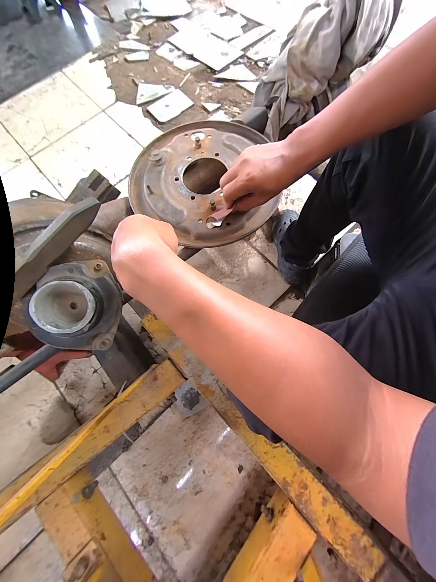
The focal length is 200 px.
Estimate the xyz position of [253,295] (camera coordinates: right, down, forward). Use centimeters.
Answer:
(12.5, 1.6, 69.7)

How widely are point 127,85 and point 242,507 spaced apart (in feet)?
5.516

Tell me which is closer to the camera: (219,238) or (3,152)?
(219,238)

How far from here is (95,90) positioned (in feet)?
3.021

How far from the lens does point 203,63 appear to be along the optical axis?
3.215 ft

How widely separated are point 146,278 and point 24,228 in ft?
0.928

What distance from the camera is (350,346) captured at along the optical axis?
236mm

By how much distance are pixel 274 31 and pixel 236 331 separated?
5.313ft

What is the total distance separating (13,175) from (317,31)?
3.669 feet

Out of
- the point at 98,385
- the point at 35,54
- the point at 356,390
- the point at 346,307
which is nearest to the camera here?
the point at 356,390

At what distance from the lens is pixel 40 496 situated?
1.322ft

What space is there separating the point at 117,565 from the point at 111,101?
152.6 cm

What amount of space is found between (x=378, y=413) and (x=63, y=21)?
1.938 meters

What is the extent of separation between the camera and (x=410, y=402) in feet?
0.440

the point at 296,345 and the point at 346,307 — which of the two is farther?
the point at 346,307

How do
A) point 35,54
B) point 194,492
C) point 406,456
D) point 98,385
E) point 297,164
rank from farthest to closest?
point 35,54
point 98,385
point 194,492
point 297,164
point 406,456

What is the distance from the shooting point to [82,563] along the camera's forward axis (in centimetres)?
36.0

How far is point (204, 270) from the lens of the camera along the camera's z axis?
726mm

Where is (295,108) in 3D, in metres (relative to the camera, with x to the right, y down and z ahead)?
(0.169, -0.397, 0.432)

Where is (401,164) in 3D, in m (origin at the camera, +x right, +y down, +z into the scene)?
(0.278, -0.192, 0.300)

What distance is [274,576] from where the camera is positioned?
14.40 inches

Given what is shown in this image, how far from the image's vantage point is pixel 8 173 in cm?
81.6

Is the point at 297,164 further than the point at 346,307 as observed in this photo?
No
